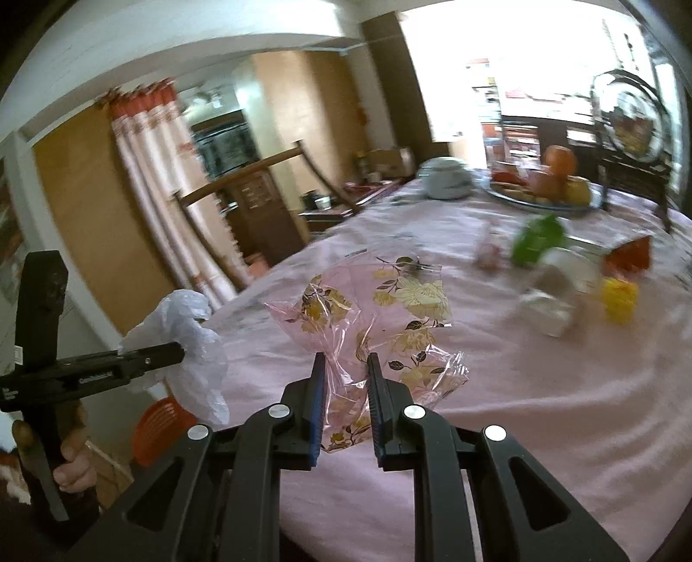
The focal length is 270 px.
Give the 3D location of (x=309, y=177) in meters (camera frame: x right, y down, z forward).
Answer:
(-0.317, -0.962, 2.021)

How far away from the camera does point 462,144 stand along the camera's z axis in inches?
86.37

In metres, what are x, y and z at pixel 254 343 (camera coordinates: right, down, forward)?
(-0.117, 0.061, 0.317)

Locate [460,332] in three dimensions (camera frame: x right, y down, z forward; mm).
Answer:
(117, 39, 257)

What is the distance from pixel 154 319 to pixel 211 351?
0.059 m

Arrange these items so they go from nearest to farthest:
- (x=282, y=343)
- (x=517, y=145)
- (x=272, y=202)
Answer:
(x=282, y=343)
(x=272, y=202)
(x=517, y=145)

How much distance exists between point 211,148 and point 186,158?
2.428 m

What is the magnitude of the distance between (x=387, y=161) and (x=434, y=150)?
464mm

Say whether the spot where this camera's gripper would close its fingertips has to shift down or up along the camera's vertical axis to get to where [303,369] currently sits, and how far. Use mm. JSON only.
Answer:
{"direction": "down", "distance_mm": 44}

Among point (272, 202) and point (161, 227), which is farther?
point (161, 227)

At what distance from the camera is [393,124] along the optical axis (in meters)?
2.159

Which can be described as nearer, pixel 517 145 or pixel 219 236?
pixel 219 236

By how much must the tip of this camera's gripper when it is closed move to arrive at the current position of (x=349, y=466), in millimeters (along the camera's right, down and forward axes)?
(0, 94, 43)

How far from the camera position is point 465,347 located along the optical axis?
24.1cm

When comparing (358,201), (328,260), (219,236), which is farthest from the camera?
(358,201)

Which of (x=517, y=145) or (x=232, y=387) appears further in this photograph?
(x=517, y=145)

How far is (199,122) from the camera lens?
240.9 centimetres

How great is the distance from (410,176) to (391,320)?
8.102 feet

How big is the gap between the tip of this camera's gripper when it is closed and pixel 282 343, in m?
0.199

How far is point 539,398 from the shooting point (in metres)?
0.170

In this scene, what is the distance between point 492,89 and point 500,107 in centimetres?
39.1

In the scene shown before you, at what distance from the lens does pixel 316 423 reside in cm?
7.3

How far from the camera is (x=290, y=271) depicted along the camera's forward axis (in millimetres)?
411

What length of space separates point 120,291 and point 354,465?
167.9 centimetres

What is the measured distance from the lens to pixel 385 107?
2.075m

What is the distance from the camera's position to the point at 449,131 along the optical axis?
2.273 meters

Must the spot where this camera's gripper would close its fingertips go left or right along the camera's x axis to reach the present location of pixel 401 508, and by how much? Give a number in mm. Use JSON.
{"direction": "right", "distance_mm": 35}
